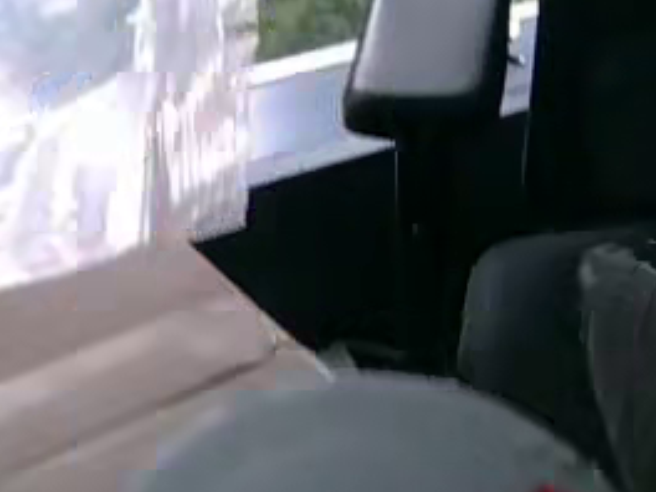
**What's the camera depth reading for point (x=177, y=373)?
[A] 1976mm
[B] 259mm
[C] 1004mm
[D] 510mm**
B

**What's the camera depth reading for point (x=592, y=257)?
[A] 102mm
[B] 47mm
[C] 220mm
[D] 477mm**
A

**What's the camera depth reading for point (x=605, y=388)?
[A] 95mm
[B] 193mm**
A

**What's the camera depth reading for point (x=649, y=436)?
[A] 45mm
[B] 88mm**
B

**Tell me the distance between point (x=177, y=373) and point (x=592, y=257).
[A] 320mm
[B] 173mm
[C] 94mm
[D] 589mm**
B

